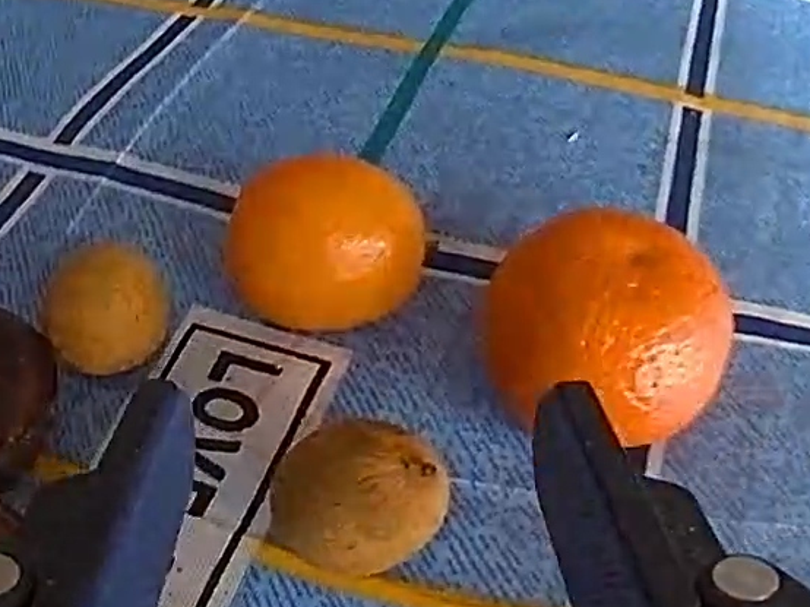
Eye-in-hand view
Suppose the larger bright orange near x=607, y=323 is pushed on its left side, camera view. Does it slide toward the small tan round fruit near x=358, y=496? No
Which side edge of the image is the small tan round fruit near x=358, y=496 not nearer to than the larger bright orange near x=607, y=323, left or right? Right
